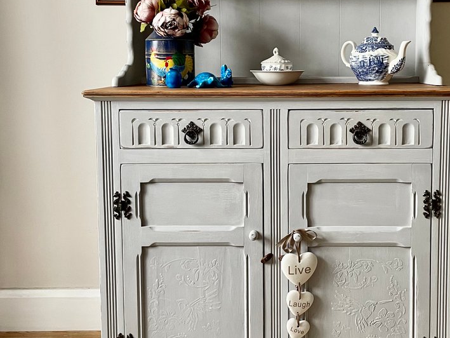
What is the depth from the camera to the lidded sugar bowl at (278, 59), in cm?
191.6
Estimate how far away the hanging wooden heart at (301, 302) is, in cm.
171.8
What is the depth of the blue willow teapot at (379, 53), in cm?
187.5
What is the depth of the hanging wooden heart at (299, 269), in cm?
170.5
